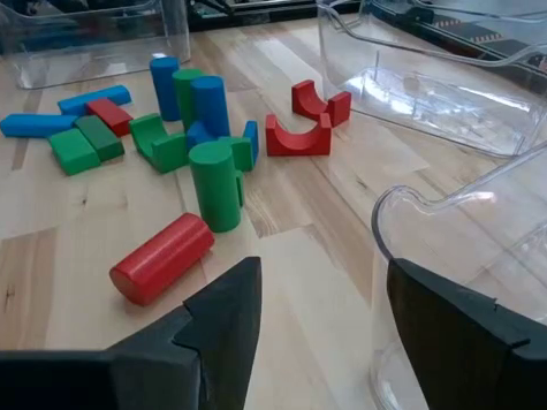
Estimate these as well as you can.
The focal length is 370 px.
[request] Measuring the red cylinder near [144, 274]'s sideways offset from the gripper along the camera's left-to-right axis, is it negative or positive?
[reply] Negative.
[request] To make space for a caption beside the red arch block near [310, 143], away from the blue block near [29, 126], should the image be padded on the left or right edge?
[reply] Right.
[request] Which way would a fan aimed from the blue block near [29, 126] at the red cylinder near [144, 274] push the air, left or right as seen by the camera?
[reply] Right.
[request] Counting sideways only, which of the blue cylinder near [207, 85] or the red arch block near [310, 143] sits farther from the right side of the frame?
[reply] The blue cylinder.
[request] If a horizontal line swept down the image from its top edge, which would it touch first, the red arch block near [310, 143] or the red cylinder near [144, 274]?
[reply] The red arch block.
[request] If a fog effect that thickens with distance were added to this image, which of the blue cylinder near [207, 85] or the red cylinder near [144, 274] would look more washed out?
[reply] The blue cylinder.
